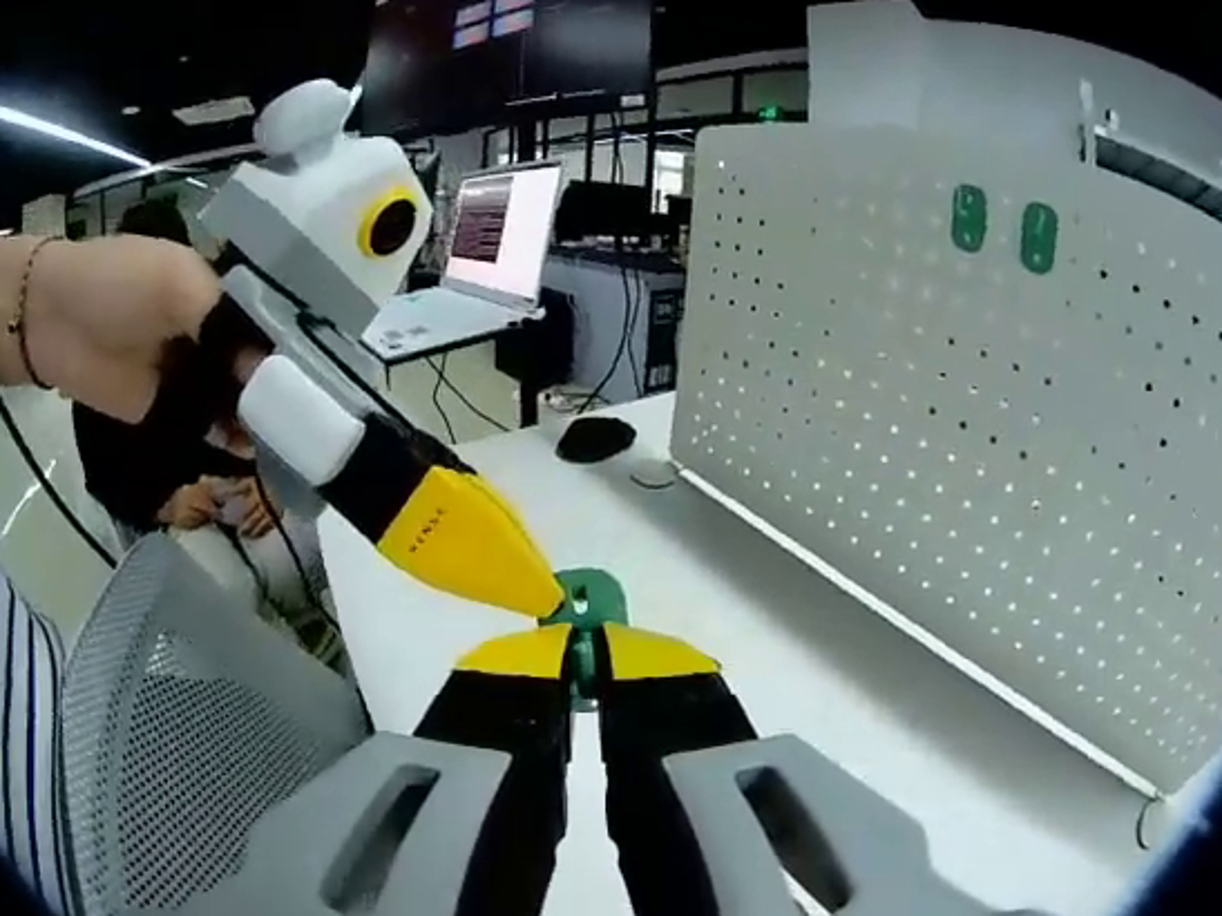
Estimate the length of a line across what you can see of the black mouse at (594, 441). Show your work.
Real span: about 9.1 cm
Edges: (559, 441), (633, 441)
Apparent span = 633 - 559 = 74 px
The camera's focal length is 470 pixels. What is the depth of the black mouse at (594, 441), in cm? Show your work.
Depth = focal length * real span / apparent span = 470 * 9.1 / 74 = 57.8 cm
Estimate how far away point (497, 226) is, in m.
0.774
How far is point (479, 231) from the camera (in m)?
0.820
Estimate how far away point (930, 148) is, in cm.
21.8
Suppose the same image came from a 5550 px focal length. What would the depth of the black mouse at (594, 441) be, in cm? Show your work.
Depth = focal length * real span / apparent span = 5550 * 9.1 / 74 = 682.5 cm
